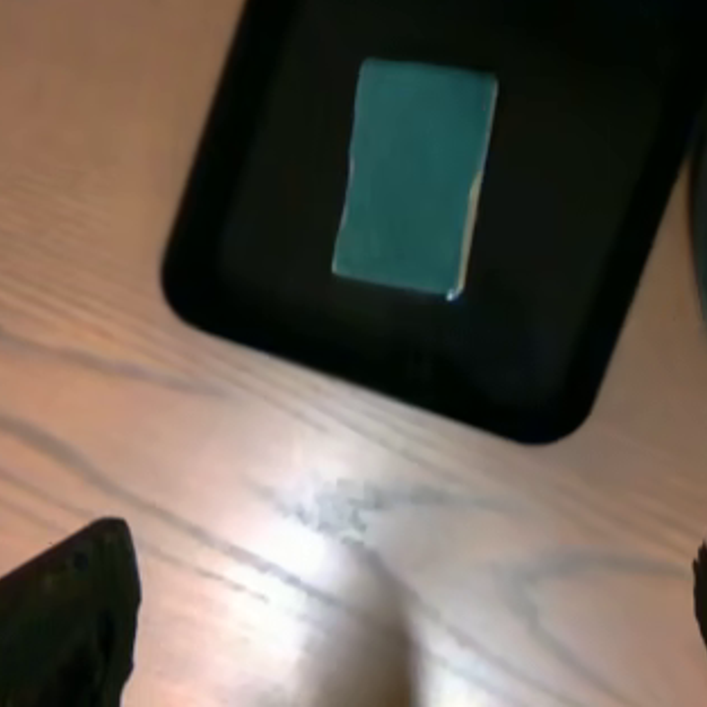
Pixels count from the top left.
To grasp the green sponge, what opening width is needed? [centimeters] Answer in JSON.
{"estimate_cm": 5.8}

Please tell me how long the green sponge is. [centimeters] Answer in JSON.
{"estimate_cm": 9.7}

